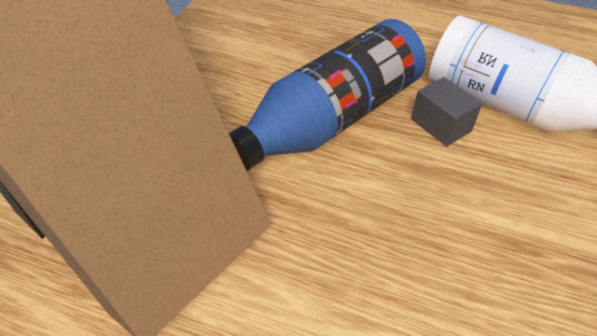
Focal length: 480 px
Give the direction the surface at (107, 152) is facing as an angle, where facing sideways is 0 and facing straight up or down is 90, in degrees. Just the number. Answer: 25
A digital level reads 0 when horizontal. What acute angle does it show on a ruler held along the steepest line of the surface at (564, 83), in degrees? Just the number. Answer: 41
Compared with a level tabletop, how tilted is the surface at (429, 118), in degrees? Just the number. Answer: 90
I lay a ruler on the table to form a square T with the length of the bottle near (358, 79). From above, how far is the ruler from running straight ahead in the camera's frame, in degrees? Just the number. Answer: 43
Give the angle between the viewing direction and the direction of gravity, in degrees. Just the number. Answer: 41
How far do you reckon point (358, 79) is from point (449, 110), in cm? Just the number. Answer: 7.3
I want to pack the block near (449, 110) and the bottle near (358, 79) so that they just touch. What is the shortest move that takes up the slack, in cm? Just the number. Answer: 1.6
